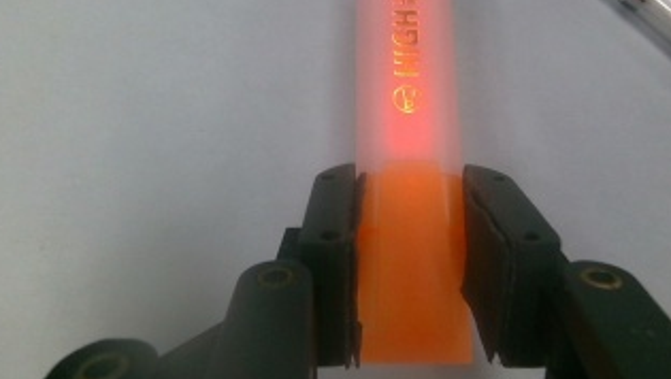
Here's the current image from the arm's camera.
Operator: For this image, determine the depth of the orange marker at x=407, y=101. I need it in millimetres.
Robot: 88 millimeters
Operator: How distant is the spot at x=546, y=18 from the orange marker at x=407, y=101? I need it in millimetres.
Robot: 88 millimeters
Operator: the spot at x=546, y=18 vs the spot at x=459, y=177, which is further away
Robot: the spot at x=546, y=18
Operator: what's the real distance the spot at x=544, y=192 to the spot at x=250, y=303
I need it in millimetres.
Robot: 99 millimeters
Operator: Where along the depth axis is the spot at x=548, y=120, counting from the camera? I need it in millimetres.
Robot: 135 millimeters
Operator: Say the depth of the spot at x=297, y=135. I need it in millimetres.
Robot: 143 millimeters
